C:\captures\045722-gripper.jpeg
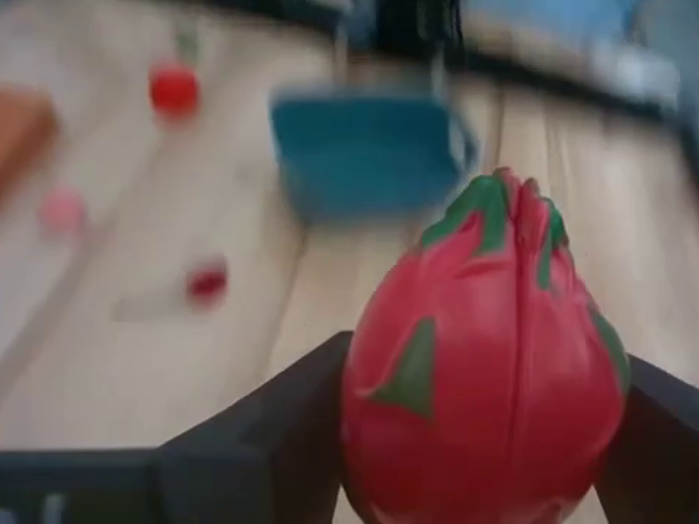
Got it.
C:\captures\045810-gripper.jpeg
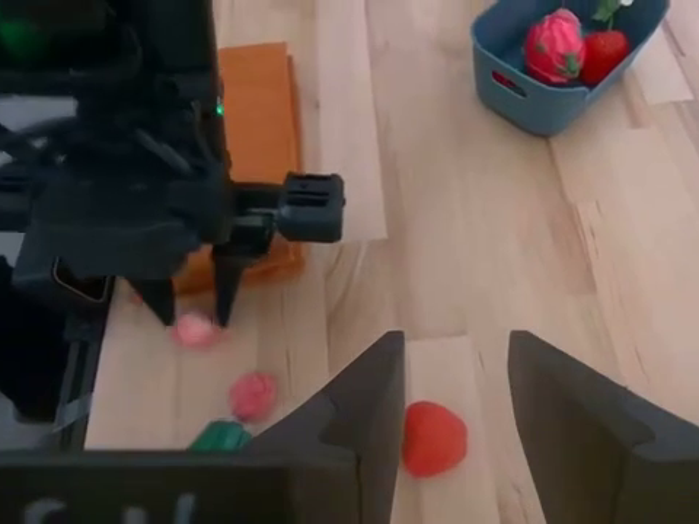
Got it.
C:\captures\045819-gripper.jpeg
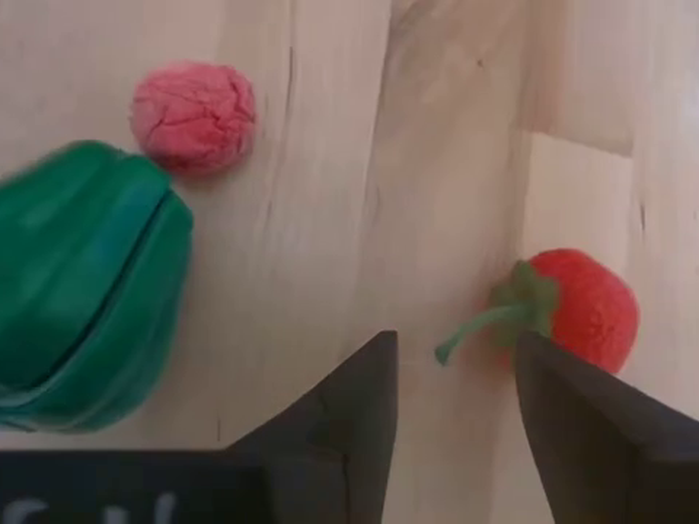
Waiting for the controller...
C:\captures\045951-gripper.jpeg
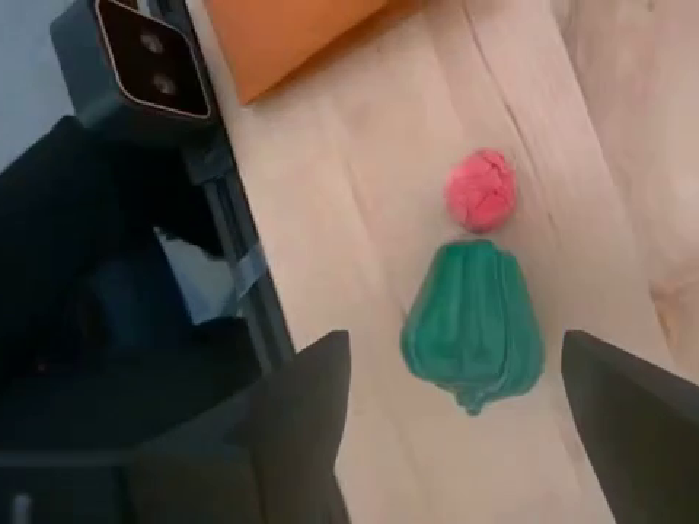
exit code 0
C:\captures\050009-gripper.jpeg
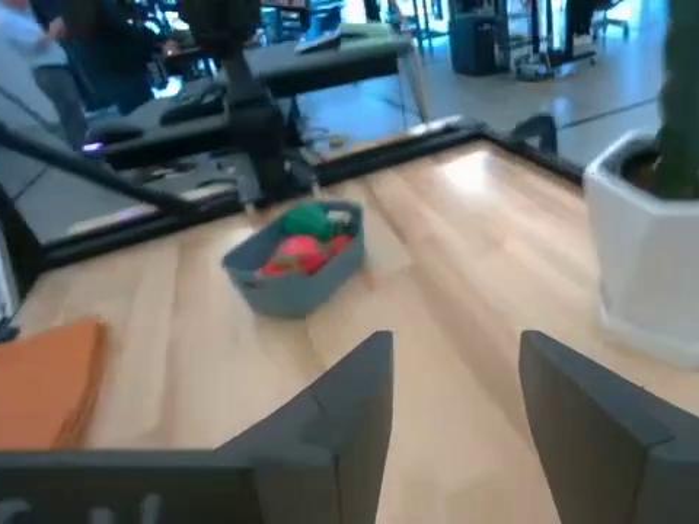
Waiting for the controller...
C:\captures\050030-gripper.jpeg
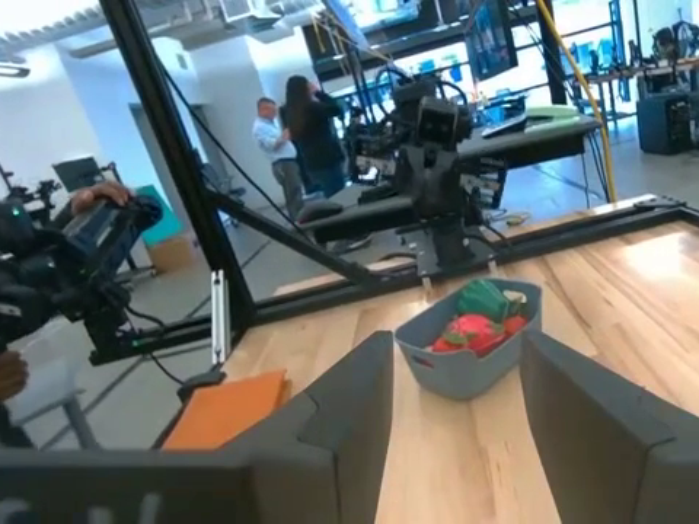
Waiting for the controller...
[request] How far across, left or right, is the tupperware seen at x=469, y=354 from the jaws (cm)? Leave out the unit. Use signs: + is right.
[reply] 3
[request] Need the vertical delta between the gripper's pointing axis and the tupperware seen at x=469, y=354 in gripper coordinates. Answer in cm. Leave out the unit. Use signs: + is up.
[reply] -17
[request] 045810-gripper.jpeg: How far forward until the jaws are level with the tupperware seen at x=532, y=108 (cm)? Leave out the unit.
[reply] 28
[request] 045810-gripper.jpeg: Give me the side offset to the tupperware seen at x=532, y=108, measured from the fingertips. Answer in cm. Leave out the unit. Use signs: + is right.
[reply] 7
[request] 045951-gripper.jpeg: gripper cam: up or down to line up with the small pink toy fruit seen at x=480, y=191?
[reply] up
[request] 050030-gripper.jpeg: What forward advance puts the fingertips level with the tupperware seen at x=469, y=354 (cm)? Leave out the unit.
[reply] 28
